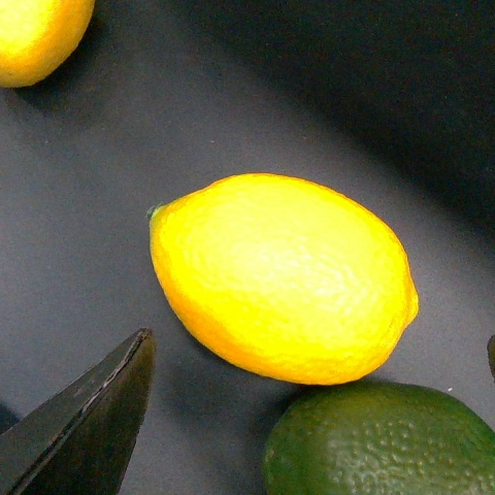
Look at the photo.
How far ahead of the fingertips is the matte black shelf deck, measured along the gripper's pointing direction?
(A) 8 cm
(B) 5 cm
(C) 23 cm
(D) 14 cm
A

How far ahead of the fingertips is the yellow oval lemon, measured along the gripper's pointing direction (centimeters)? Roughly is fine.
2 cm

How far away from the fingertips is the dark green pebbled fruit?
(A) 5 cm
(B) 3 cm
A

Which way should you move, and how far in each direction, so you point directly at the matte black shelf deck?
(A) right 10 cm; up 0 cm
(B) left 10 cm; up 0 cm
B

